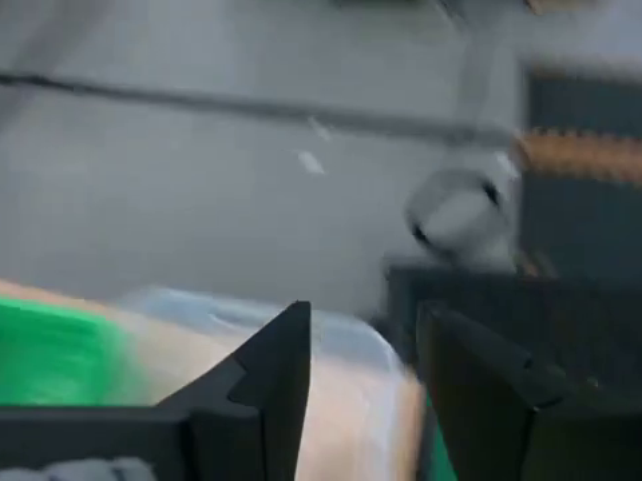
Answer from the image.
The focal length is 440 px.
If you want to line up with the green basket near (6, 352), is it a left or a right move? left
tcp to the green basket near (6, 352) along the approach axis, how far
A rough figure will do. about 98 mm
Say whether I should move up or down, in my camera's view, to point at the green basket near (6, 352). down
